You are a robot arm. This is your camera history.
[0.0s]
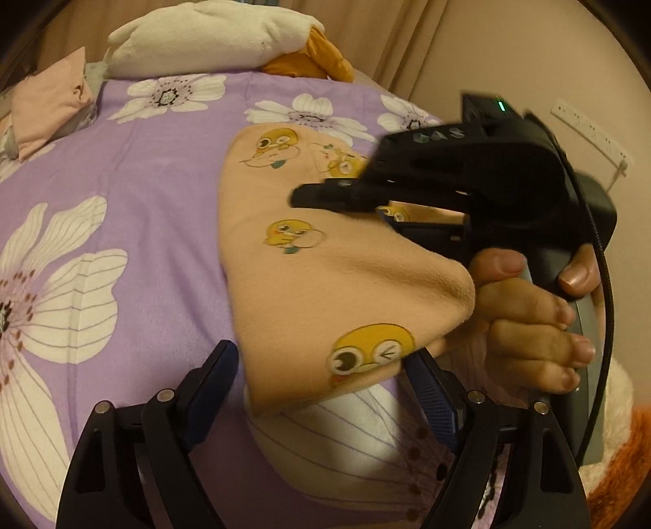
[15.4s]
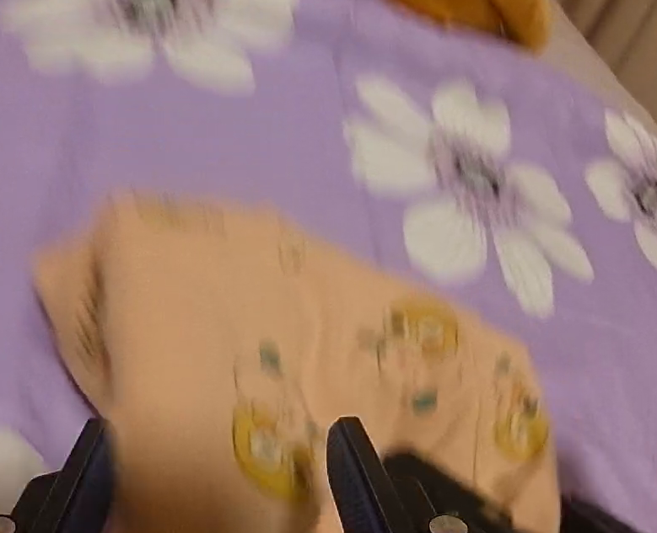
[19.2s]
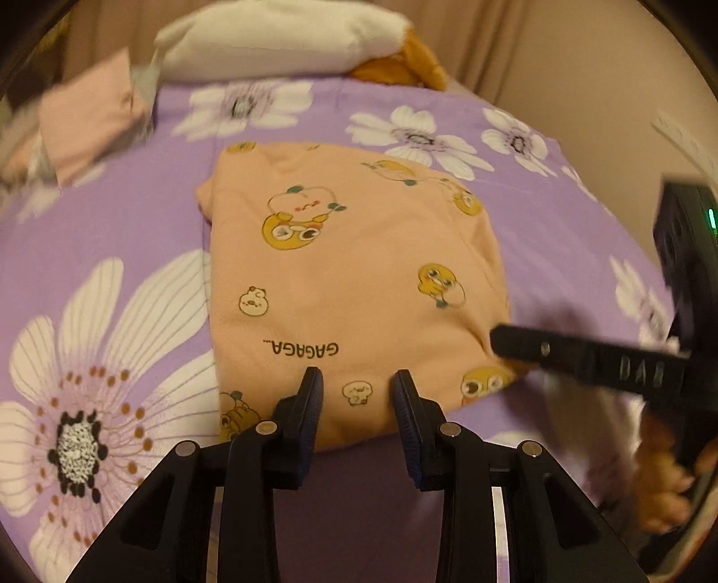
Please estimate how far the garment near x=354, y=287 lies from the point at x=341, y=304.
1.1 cm
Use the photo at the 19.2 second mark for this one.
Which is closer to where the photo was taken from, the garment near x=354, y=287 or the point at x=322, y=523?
the point at x=322, y=523
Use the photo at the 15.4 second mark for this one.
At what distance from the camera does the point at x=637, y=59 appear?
123.1 cm
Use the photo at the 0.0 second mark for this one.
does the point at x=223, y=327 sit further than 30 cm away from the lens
no
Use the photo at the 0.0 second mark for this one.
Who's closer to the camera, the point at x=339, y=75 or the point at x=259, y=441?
the point at x=259, y=441
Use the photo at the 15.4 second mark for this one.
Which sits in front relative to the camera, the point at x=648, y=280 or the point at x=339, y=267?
the point at x=339, y=267
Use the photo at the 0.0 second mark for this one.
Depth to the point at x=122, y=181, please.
16.8 cm
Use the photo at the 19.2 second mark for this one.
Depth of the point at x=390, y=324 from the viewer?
12.8 cm
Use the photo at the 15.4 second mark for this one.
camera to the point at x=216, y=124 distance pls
32.6 cm
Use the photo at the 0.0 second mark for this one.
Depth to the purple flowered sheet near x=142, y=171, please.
18.2 cm
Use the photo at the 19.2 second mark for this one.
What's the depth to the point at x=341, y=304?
12.9 cm
